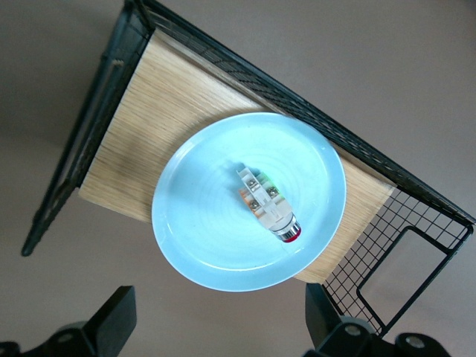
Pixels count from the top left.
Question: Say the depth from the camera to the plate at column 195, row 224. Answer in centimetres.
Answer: Roughly 27.7 cm.

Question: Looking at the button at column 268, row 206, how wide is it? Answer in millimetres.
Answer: It measures about 28 mm.

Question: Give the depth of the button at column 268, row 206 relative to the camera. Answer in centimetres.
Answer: I'd estimate 24.8 cm.

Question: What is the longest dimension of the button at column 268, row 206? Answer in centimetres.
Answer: Approximately 8.2 cm.

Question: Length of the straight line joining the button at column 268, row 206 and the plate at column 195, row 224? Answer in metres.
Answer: Best guess: 0.076 m.

